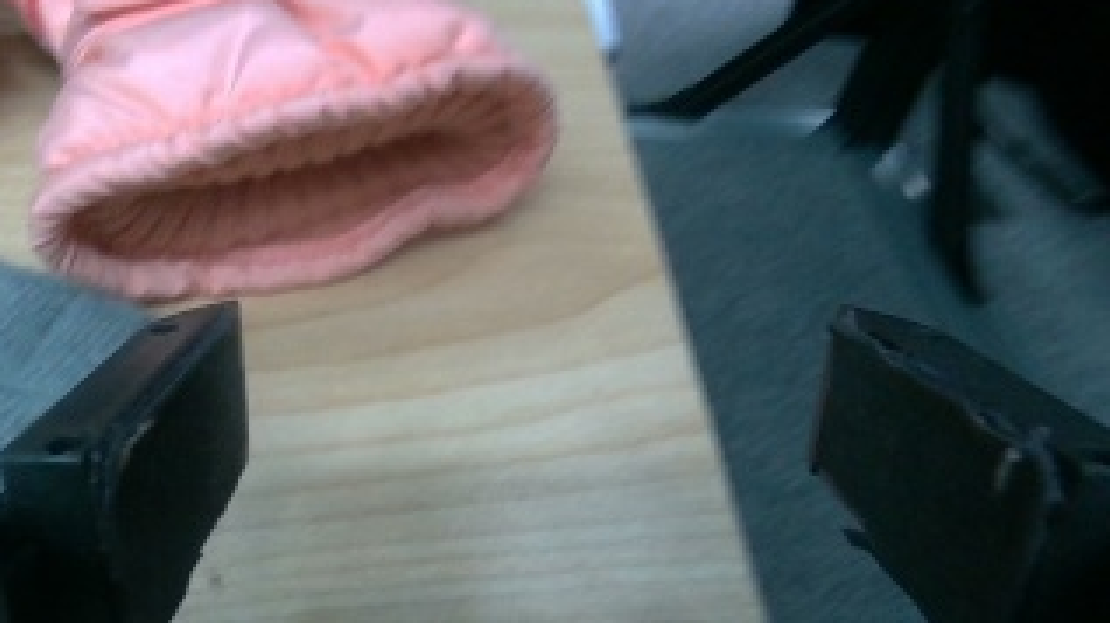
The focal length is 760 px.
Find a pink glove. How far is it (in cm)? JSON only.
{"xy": [302, 117], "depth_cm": 12.8}
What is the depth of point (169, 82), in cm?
13.3
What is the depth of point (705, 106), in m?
1.224
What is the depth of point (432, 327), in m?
0.155
